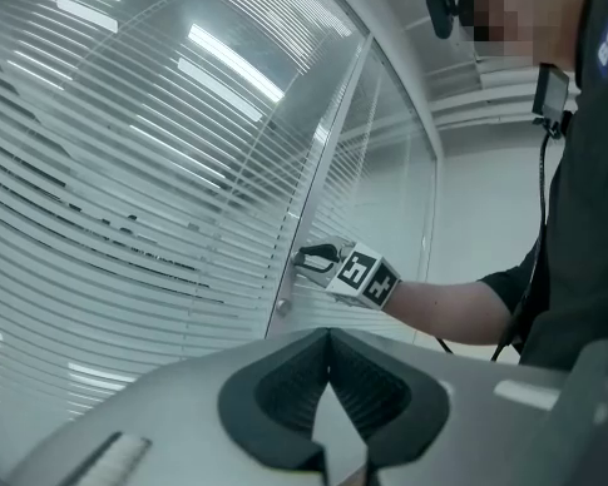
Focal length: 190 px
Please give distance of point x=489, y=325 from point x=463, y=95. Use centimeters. Around 146.4 cm.
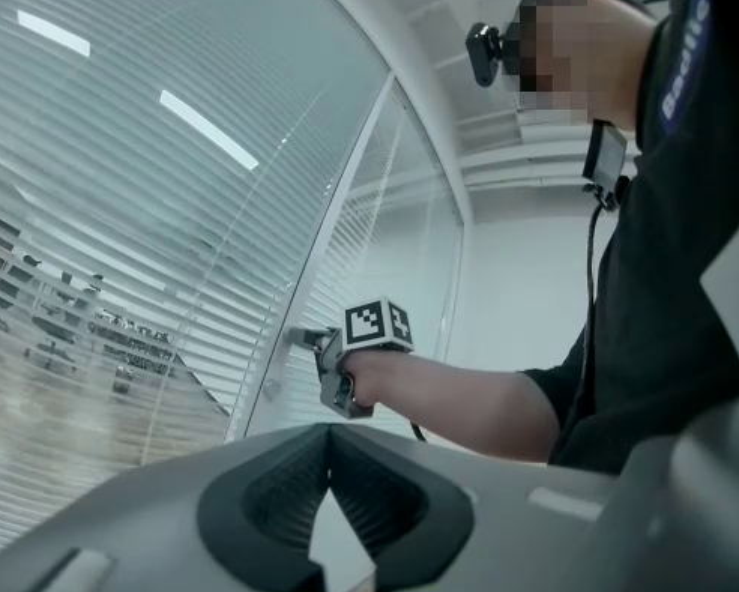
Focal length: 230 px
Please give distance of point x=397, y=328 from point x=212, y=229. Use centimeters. Around 30.1 cm.
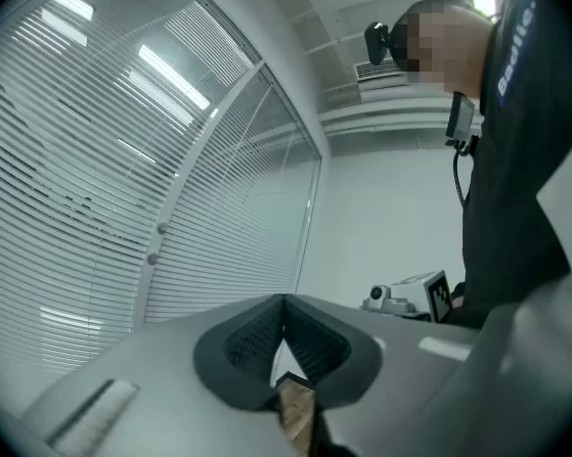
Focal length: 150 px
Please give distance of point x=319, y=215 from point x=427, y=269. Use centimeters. Around 85.3 cm.
